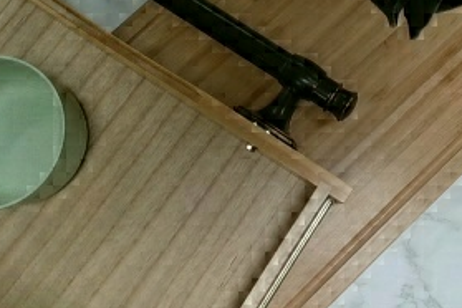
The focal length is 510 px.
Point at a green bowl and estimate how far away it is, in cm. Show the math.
Position in the image: (15, 120)
Edge pixels: (17, 60), (17, 202)
Span in the image = 202 - 60 = 142 px
Actual span ≈ 11.1 cm
Distance = focal length × actual span / span in the image = 510 × 11.1 / 142 = 39.9 cm
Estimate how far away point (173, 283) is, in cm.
40.7
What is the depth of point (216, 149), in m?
0.421
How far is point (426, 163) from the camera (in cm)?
43.0
